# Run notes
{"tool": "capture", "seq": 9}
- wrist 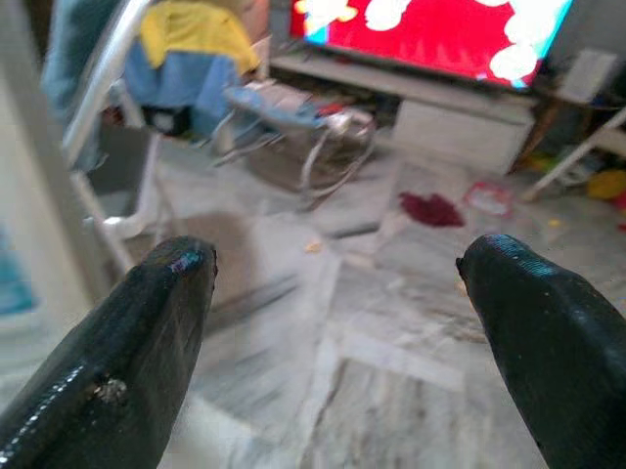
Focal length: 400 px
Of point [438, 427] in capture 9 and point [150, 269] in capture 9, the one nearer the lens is point [150, 269] in capture 9.
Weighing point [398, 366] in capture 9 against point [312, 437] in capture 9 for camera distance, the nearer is point [312, 437] in capture 9.
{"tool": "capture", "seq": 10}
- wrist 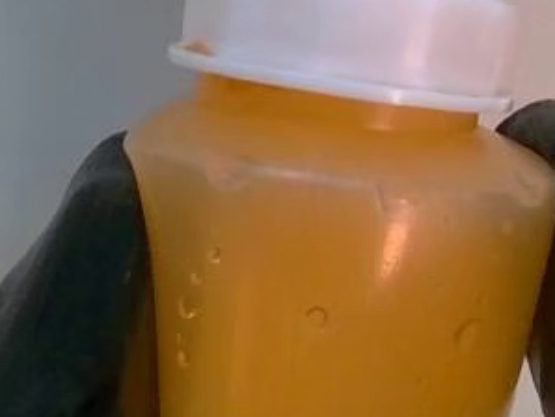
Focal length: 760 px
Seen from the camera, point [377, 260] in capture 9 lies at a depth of 125.0 cm.
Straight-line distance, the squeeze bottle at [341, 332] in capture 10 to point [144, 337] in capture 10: 1.7 cm.
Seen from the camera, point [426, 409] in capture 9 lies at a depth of 89.0 cm.
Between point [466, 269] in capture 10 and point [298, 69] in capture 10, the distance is 2.3 cm.
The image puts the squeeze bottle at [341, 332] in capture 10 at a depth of 6.6 cm.
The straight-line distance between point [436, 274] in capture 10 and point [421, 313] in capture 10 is 0.4 cm.
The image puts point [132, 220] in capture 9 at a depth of 68.2 cm.
